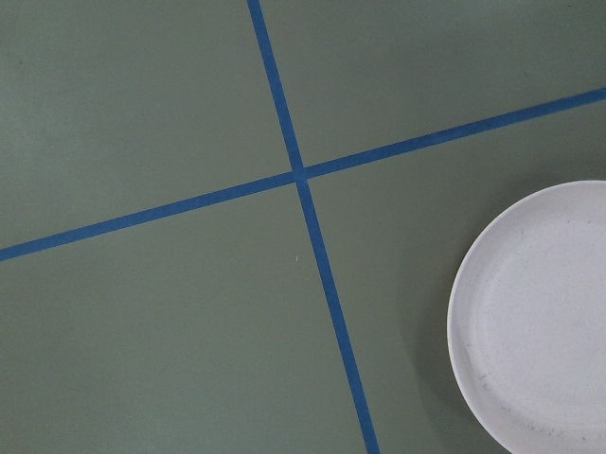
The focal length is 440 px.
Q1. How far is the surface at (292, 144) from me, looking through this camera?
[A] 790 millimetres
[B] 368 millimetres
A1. [B] 368 millimetres

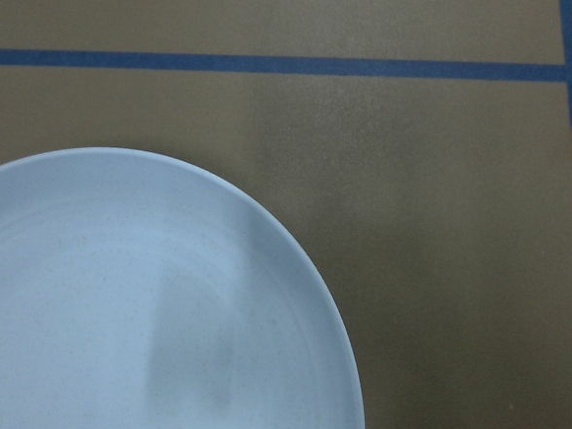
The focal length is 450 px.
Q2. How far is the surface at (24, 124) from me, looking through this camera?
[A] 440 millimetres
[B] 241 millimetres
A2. [B] 241 millimetres

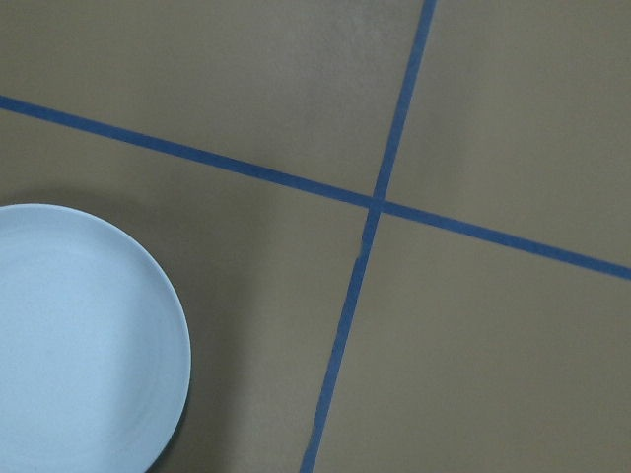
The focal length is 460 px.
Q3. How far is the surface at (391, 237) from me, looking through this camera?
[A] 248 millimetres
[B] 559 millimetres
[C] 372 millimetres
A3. [C] 372 millimetres

